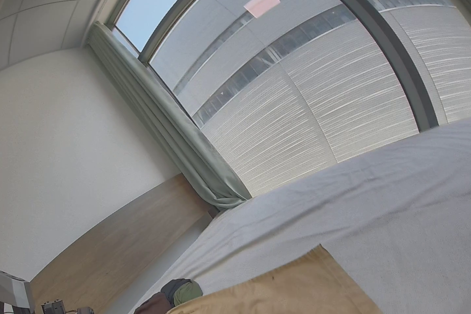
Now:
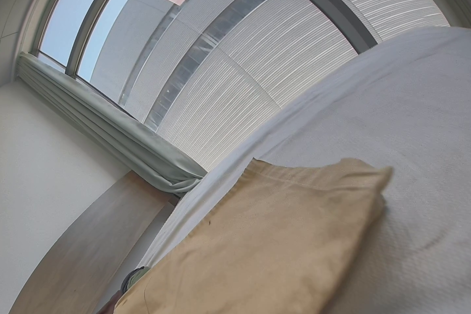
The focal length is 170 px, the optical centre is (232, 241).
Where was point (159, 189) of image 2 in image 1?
[203, 199]
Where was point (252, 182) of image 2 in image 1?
[314, 263]
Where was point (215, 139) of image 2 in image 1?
[266, 169]
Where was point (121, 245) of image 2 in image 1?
[158, 243]
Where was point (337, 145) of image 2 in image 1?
[379, 269]
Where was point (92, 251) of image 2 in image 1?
[130, 242]
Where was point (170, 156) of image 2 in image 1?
[221, 172]
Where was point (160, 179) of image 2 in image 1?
[206, 190]
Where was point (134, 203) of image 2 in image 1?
[178, 206]
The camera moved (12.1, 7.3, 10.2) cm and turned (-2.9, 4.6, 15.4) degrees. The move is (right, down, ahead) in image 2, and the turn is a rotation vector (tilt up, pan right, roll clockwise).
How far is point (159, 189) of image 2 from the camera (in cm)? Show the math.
Match in image 1: (203, 199)
Lens distortion: too large to triangulate
Depth by eye ≈ 119.4 cm
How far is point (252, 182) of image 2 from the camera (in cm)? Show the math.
Match in image 1: (314, 263)
Lens distortion: too large to triangulate
Depth by eye ≈ 25.1 cm
